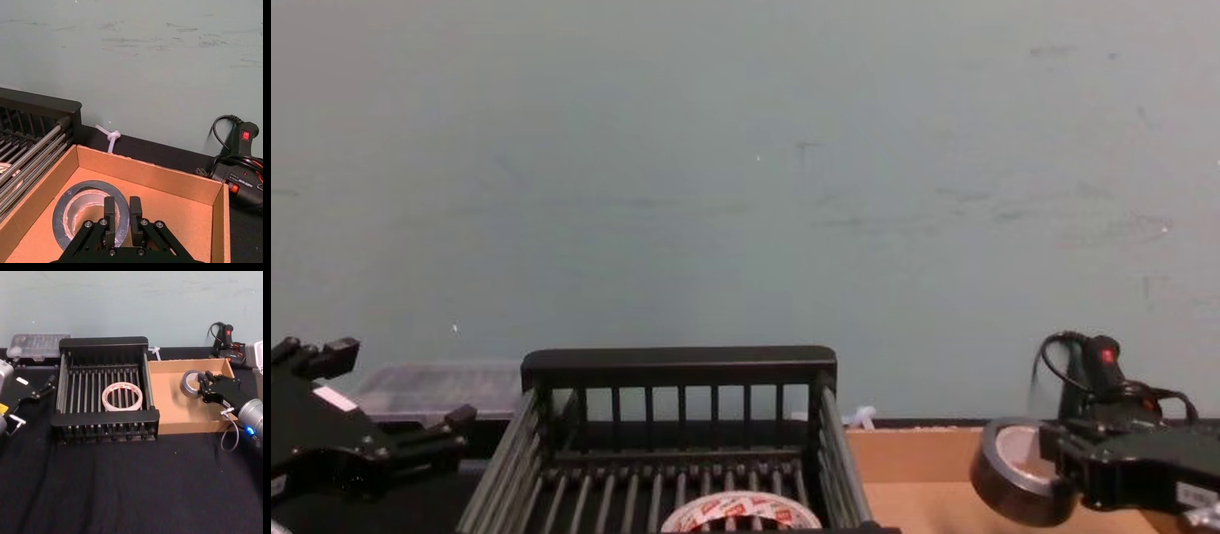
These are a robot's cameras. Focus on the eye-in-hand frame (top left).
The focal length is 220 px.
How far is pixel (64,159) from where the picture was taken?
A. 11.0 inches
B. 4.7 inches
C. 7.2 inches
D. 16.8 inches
A.

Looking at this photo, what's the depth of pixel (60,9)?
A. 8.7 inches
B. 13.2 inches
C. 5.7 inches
B.

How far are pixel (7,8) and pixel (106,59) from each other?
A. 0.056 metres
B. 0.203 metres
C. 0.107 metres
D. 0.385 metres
B.

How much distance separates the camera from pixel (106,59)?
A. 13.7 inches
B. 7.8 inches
A.

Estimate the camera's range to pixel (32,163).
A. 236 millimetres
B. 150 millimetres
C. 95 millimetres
A.

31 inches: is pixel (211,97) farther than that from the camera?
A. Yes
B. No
B.

